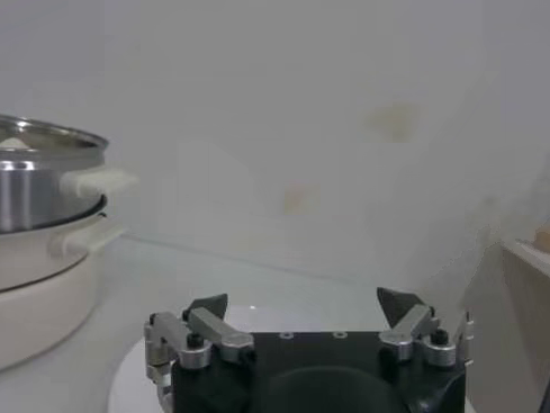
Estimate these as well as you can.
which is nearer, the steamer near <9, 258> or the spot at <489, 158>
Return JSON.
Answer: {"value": "steamer near <9, 258>"}
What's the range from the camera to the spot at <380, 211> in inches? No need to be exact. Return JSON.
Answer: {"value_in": 27}
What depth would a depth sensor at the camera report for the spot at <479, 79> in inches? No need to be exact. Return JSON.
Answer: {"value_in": 24}
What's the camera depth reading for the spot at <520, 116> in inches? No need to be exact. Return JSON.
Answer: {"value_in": 24}
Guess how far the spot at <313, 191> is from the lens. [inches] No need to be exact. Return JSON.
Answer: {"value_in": 27}
